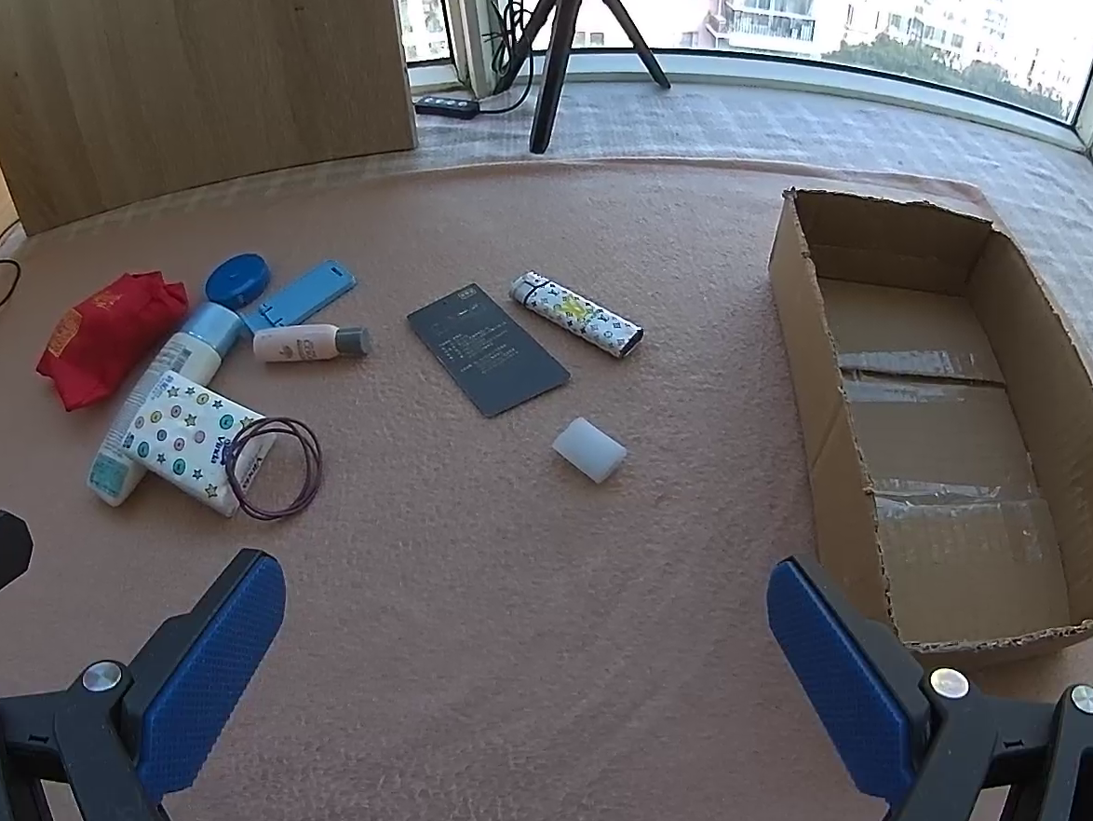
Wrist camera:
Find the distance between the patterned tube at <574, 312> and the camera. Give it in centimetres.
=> Looks like 32 cm.
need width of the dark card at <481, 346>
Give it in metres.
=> Maybe 0.05 m.
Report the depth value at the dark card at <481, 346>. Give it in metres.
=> 0.32 m, roughly.
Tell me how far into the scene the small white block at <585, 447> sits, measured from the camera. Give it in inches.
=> Roughly 11 in.
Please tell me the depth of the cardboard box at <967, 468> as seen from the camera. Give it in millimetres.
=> About 241 mm from the camera.
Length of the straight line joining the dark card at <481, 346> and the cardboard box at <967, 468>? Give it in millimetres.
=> 285 mm
